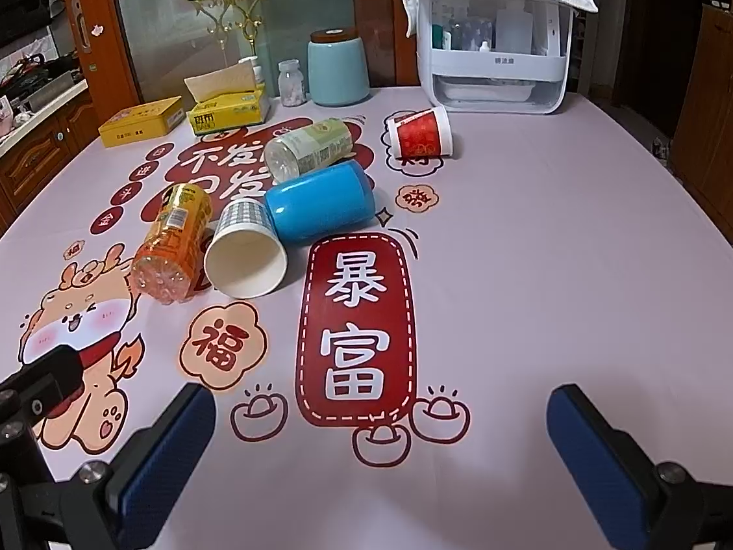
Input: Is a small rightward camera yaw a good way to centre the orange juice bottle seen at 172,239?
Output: no
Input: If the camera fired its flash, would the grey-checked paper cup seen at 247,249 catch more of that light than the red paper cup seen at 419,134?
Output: yes
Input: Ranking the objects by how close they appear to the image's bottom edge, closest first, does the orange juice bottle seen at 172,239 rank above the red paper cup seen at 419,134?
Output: yes
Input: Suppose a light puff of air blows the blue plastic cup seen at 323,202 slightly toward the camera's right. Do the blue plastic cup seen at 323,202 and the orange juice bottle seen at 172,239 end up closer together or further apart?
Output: further apart
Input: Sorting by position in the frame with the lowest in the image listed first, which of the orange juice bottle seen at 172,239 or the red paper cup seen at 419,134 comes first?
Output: the orange juice bottle
